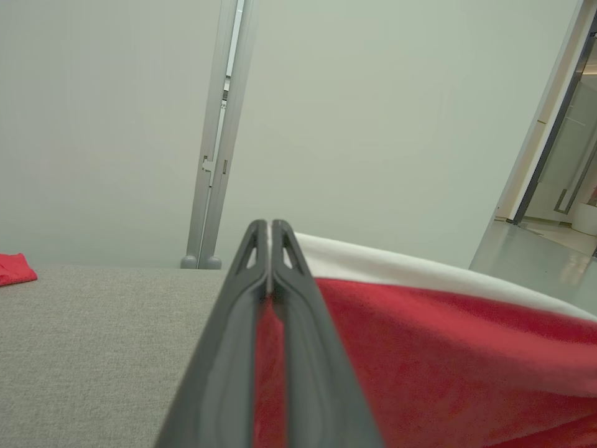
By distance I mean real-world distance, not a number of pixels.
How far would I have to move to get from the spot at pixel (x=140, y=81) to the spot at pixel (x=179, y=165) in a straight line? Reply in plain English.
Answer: approx 19.3 cm
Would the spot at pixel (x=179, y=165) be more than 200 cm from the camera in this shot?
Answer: nope
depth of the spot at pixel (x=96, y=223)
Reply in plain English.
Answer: Estimated at 64.3 cm.
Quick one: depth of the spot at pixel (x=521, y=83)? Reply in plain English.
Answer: That's 95.9 cm.
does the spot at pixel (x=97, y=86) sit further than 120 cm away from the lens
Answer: nope
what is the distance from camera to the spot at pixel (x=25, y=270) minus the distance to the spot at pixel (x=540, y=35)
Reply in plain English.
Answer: My estimate is -58.5 cm.
